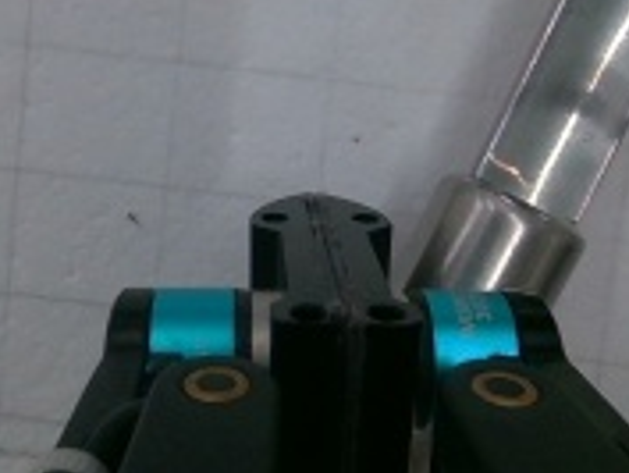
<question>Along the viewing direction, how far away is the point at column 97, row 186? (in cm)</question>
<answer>about 11.7 centimetres</answer>
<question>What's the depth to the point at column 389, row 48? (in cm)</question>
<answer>about 11.9 centimetres</answer>
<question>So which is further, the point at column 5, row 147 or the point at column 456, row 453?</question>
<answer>the point at column 5, row 147</answer>
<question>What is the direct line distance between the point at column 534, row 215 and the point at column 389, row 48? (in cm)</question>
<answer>about 3.3 centimetres</answer>
